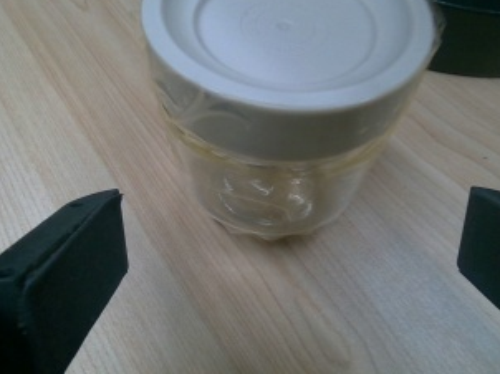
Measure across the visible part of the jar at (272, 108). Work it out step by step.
Physical span ~ 6.4 cm
Edges: (164, 108), (404, 108)
Span in pixels = 404 - 164 = 240 px
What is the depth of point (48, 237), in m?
0.065
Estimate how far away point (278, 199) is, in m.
0.118
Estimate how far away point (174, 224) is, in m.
0.158
